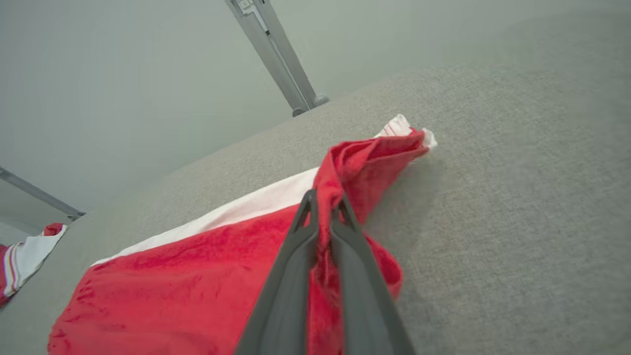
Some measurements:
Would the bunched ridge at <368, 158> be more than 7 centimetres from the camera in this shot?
yes
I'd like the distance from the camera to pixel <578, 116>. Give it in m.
About 0.160 metres.
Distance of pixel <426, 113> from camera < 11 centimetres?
no
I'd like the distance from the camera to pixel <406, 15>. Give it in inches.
19.6 inches.
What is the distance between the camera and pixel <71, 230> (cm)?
I'd say 44.7 centimetres.
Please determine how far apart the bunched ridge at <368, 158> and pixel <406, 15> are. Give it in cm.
That's roughly 51.8 centimetres.
